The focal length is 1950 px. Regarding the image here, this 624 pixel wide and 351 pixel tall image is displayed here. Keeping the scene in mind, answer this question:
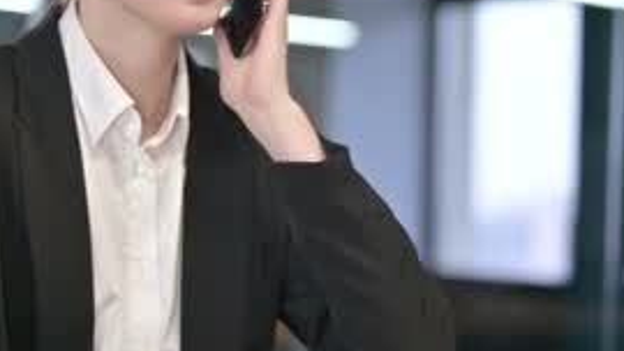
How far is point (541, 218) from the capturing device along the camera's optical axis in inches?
223

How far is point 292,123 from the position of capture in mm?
2049

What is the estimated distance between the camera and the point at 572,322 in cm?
566

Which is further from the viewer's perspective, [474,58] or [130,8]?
[474,58]

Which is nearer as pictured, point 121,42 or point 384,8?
point 121,42

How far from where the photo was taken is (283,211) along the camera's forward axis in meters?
2.13

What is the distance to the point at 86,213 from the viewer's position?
1974mm

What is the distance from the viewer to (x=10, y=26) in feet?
20.7

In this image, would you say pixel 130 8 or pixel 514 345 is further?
pixel 514 345

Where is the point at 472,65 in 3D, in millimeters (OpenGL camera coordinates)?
(481, 329, -5820)

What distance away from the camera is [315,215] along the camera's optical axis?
6.57ft

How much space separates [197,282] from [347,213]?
0.18 m

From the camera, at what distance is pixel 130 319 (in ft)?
6.66

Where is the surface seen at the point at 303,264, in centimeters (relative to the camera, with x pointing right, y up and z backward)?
(-1, -10, -215)

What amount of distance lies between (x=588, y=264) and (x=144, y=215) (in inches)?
145

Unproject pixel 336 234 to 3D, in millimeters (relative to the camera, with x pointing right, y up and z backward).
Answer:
(25, -61, -2009)

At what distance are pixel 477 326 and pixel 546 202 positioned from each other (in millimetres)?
464

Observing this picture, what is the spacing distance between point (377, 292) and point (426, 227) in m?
3.90

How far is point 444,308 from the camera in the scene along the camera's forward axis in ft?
6.98

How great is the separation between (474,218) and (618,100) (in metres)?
0.58

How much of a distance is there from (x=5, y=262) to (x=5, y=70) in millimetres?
234
